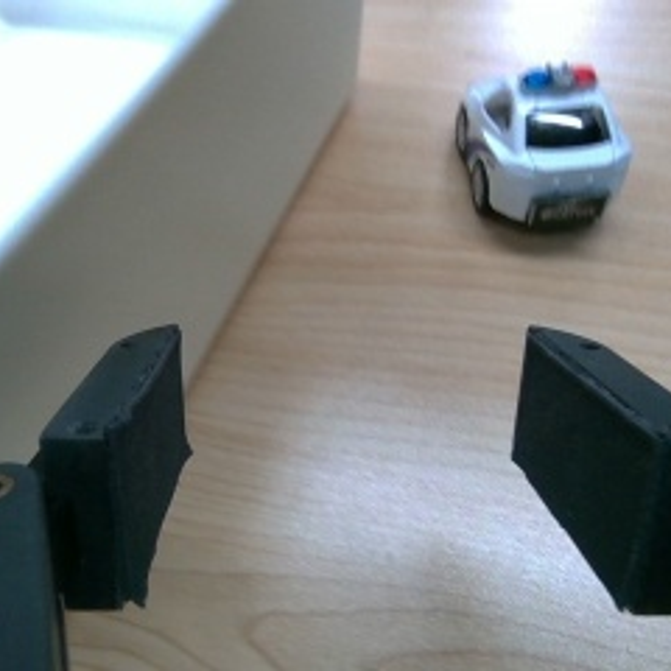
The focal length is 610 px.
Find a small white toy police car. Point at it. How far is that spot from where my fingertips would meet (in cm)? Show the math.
Where the fingertips would meet: at (346, 370), depth ≈ 11.2 cm
Small white toy police car: at (543, 146), depth ≈ 17.2 cm
Ahead = object depth − fingertip depth = 17.2 − 11.2 = 6.0 cm
Right of the fingertips ≈ 6.1 cm
Down from the fingertips ≈ -6.0 cm
Straight-line distance = √(ahead² + right² + down²) = √(6.0² + 6.1² + (-6.0)²) = 10.5 cm
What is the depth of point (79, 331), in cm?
10.5
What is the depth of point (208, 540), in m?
0.146
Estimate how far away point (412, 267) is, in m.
0.187
